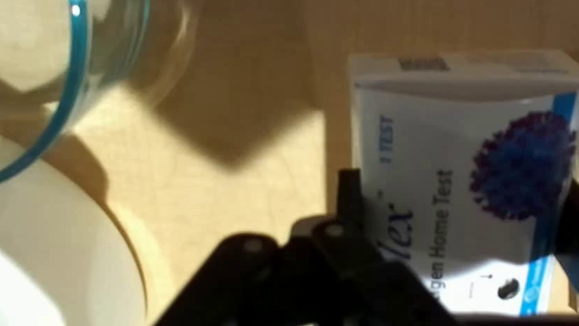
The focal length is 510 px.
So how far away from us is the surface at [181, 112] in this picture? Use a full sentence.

Seen from the camera, the surface at [181, 112] lies at a depth of 25.0 centimetres.

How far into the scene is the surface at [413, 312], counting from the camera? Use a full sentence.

The range from the camera to the surface at [413, 312] is 8.8 centimetres.

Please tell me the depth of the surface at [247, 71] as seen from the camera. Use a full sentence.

The depth of the surface at [247, 71] is 23.5 centimetres.

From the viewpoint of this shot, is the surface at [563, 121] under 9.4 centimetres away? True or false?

False

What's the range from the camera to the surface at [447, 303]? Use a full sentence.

From the viewpoint of this photo, the surface at [447, 303] is 15.1 centimetres away.

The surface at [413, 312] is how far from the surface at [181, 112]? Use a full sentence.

A string stretched from the surface at [181, 112] to the surface at [413, 312] would measure 18.4 centimetres.

